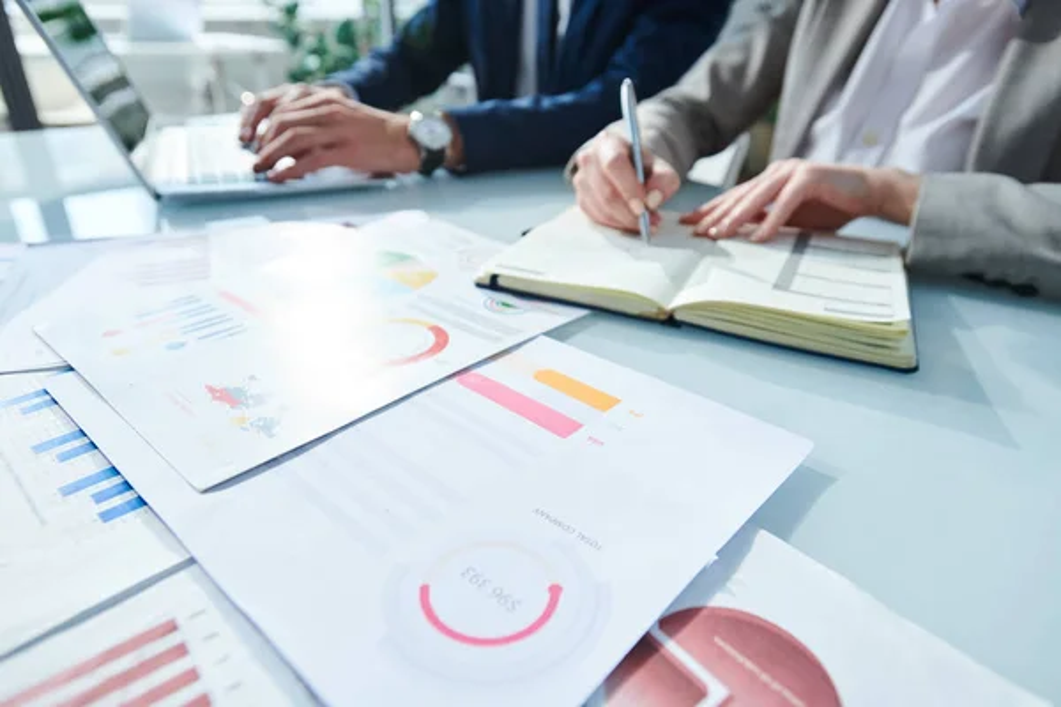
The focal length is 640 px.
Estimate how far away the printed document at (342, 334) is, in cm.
43.1
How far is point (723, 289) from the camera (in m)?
0.515
